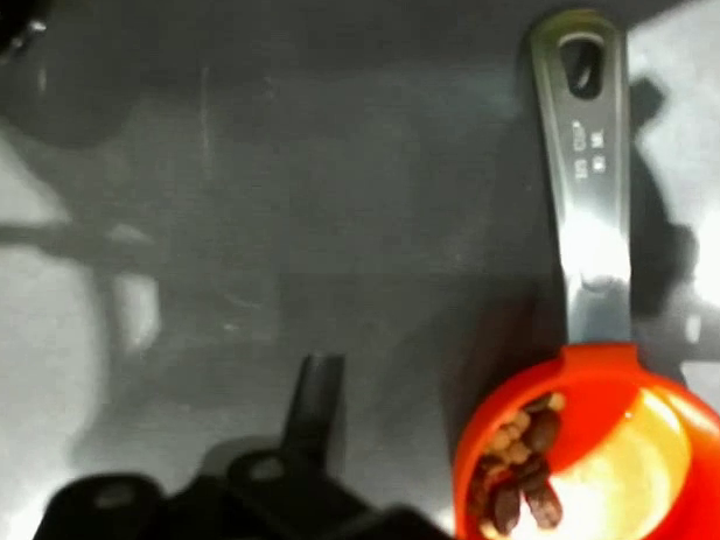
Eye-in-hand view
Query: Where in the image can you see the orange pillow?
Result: orange pillow not visible
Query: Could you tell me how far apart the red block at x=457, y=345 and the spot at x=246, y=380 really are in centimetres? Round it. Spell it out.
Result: no red block in view
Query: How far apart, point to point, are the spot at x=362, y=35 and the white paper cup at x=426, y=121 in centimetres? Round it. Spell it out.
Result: not visible
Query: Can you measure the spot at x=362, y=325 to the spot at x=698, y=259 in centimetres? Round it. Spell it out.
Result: eight centimetres
